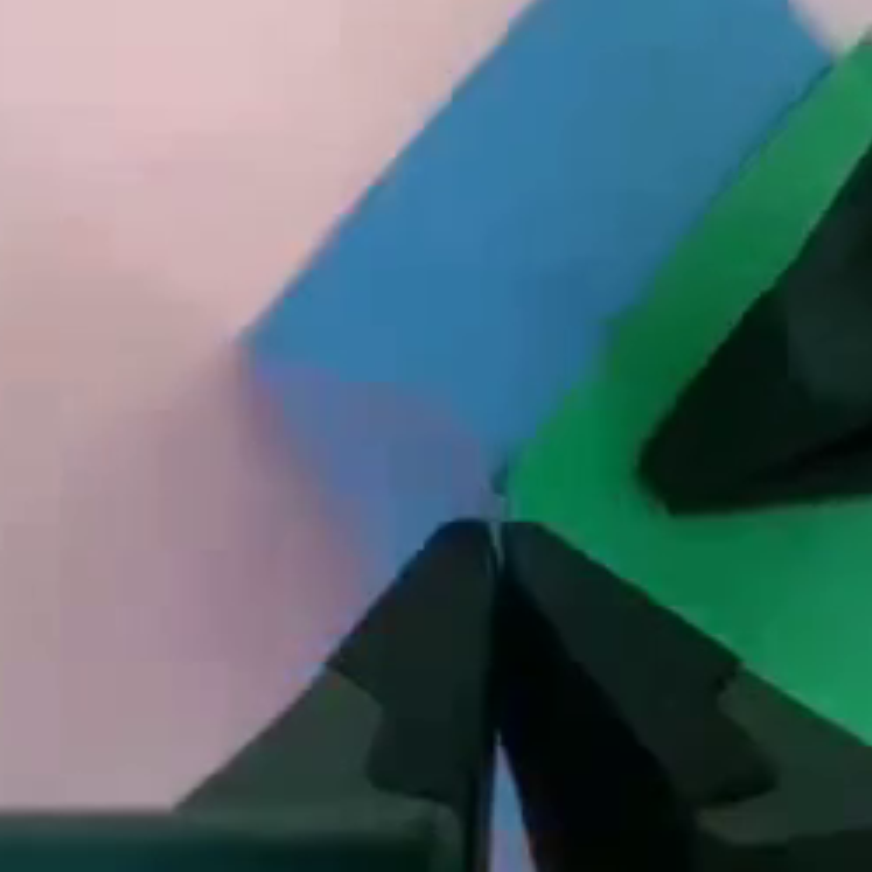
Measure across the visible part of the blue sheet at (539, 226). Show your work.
Actual size ≈ 4.8 cm
Edge pixels: (424, 130), (628, 300)
Size in the image = √((628 - 424)² + (300 - 130)²) = 266 px
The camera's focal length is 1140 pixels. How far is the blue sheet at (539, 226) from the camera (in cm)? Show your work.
Depth = focal length × actual size / size in the image = 1140 × 4.8 / 266 = 20.6 cm
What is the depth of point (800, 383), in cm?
18.5
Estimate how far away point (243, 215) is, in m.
0.179
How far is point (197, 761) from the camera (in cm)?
16.3
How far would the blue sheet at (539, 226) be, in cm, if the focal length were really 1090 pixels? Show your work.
Depth = focal length × actual size / size in the image = 1090 × 4.8 / 266 = 19.7 cm
